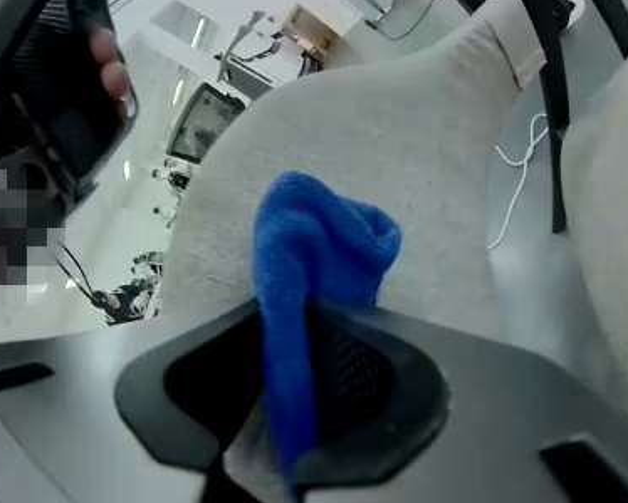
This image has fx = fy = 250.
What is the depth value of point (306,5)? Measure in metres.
2.068 m
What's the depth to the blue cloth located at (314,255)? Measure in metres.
0.108 m
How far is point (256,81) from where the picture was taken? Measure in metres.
2.412 m
